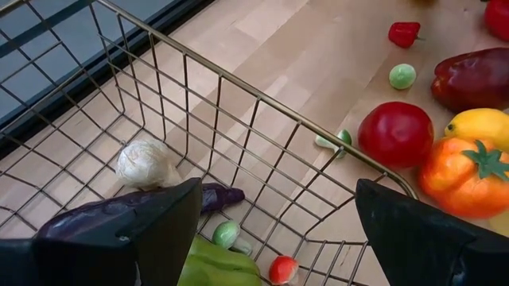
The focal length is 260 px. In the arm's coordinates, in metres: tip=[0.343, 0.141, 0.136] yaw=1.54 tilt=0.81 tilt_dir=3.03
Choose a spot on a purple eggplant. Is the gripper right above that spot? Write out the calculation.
Purple eggplant: pixel (221, 197)
Spot straight below the gripper: (254, 235)
Gap right in the image ≈ -0.031 m
Gap up in the image ≈ 0.028 m
Image right, in the arm's axes = (cos(yaw), sin(yaw)) = (cos(1.54), sin(1.54)) = (0.031, 1.000)
Image up, in the arm's axes = (-sin(yaw), cos(yaw)) = (-1.000, 0.031)
Move = gap right · image right + gap up · image up = -0.031 · (0.031, 1.000) + 0.028 · (-1.000, 0.031) = (-0.029, -0.030) m
New position = tip + move = (0.343, 0.141) + (-0.029, -0.030) = (0.314, 0.111) m
Distance to move = √((-0.029)² + (-0.030)²) = 0.042 m
Lined up (within 0.02 m)? 0.042 ≥ 0.02, so no
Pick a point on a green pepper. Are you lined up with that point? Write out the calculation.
Green pepper: pixel (216, 266)
Spot straight below the gripper: (254, 235)
Gap right in the image ≈ -0.030 m
Gap up in the image ≈ -0.028 m
Image right, in the arm's axes = (cos(yaw), sin(yaw)) = (cos(1.54), sin(1.54)) = (0.031, 1.000)
Image up, in the arm's axes = (-sin(yaw), cos(yaw)) = (-1.000, 0.031)
Move = gap right · image right + gap up · image up = -0.030 · (0.031, 1.000) + (-0.028) · (-1.000, 0.031) = (0.027, -0.031) m
New position = tip + move = (0.343, 0.141) + (0.027, -0.031) = (0.370, 0.110) m
Distance to move = √(0.027² + (-0.031)²) = 0.041 m
Lined up (within 0.02 m)? 0.041 ≥ 0.02, so no
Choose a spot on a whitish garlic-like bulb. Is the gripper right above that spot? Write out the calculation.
Whitish garlic-like bulb: pixel (145, 168)
Spot straight below the gripper: (254, 235)
Gap right in the image ≈ -0.095 m
Gap up in the image ≈ 0.047 m
Image right, in the arm's axes = (cos(yaw), sin(yaw)) = (cos(1.54), sin(1.54)) = (0.031, 1.000)
Image up, in the arm's axes = (-sin(yaw), cos(yaw)) = (-1.000, 0.031)
Move = gap right · image right + gap up · image up = -0.095 · (0.031, 1.000) + 0.047 · (-1.000, 0.031) = (-0.050, -0.094) m
New position = tip + move = (0.343, 0.141) + (-0.050, -0.094) = (0.293, 0.047) m
Distance to move = √((-0.050)² + (-0.094)²) = 0.106 m
Lined up (within 0.02 m)? 0.106 ≥ 0.02, so no
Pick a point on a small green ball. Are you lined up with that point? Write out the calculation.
Small green ball: pixel (402, 75)
Spot straight below the gripper: (254, 235)
Gap right in the image ≈ 0.180 m
Gap up in the image ≈ 0.186 m
Image right, in the arm's axes = (cos(yaw), sin(yaw)) = (cos(1.54), sin(1.54)) = (0.031, 1.000)
Image up, in the arm's axes = (-sin(yaw), cos(yaw)) = (-1.000, 0.031)
Move = gap right · image right + gap up · image up = 0.180 · (0.031, 1.000) + 0.186 · (-1.000, 0.031) = (-0.180, 0.186) m
New position = tip + move = (0.343, 0.141) + (-0.180, 0.186) = (0.163, 0.327) m
Distance to move = √((-0.180)² + 0.186²) = 0.259 m
Lined up (within 0.02 m)? 0.259 ≥ 0.02, so no
